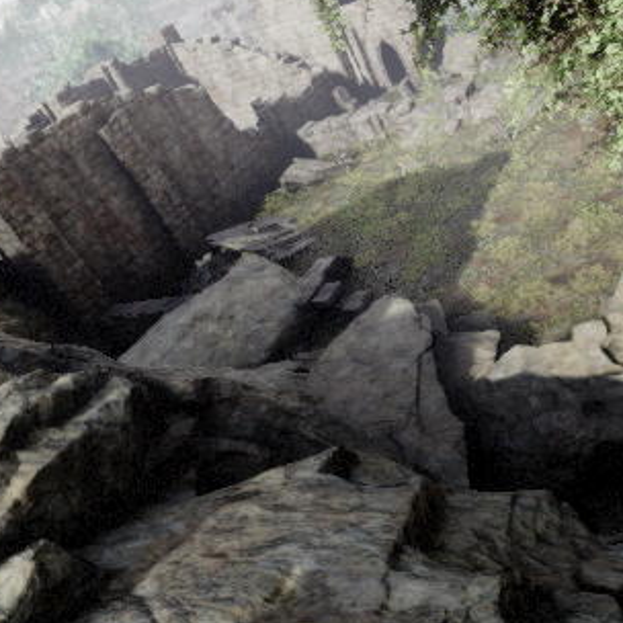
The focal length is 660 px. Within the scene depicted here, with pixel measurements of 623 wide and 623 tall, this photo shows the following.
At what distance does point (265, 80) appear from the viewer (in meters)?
38.6

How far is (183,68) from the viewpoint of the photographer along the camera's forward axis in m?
41.1

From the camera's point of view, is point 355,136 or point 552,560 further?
point 355,136

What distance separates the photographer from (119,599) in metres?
5.24

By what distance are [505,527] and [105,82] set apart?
37.6m

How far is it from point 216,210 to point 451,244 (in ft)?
47.4

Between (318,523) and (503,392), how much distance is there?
603 centimetres

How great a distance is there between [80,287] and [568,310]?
17705 mm

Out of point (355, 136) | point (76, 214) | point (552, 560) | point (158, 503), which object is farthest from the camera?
point (355, 136)

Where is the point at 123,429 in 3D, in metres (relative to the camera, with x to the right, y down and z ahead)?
(-1.95, 1.26, 7.67)

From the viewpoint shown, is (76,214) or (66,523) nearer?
(66,523)

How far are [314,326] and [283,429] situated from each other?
9.91 meters

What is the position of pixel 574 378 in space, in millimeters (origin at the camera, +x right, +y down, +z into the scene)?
(4048, 1019, 9558)

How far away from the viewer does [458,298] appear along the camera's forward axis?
53.6 ft

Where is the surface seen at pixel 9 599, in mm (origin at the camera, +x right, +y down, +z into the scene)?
(-2026, 1978, 5097)

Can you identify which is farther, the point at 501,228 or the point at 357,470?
the point at 501,228

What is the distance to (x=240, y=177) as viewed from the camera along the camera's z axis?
31.5 metres

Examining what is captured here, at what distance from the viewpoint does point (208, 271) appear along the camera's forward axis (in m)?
25.7

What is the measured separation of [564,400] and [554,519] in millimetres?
4774

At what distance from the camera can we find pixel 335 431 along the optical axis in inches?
371

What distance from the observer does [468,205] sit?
66.4 ft

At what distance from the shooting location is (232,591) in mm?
4454

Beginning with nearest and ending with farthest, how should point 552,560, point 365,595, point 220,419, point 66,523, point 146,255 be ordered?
point 365,595 < point 552,560 < point 66,523 < point 220,419 < point 146,255
